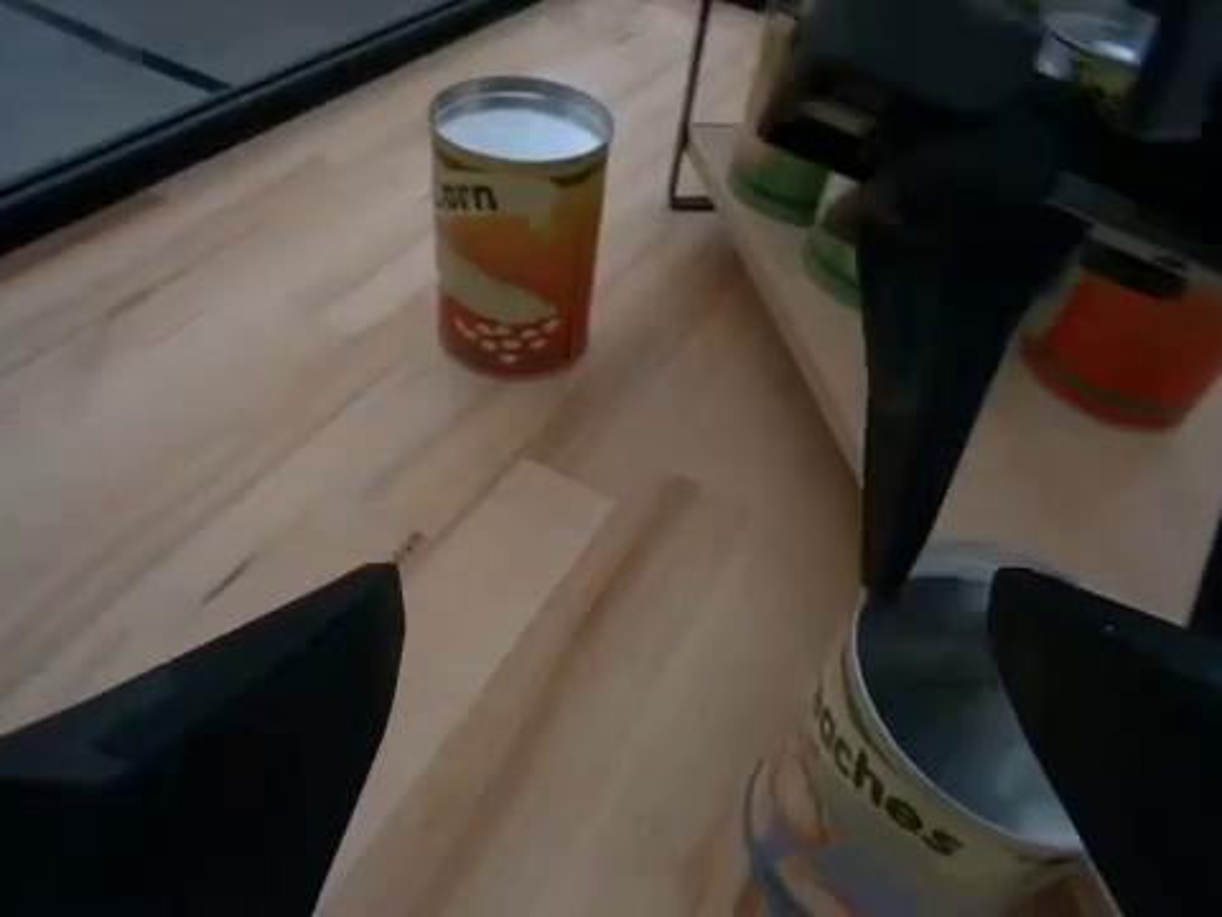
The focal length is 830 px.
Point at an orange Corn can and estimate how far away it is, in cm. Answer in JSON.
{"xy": [1136, 347], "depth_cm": 29.1}
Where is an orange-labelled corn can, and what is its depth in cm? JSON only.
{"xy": [520, 128], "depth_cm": 29.9}
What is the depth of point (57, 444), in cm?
29.4
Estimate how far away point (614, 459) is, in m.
0.330
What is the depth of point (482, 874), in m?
0.221
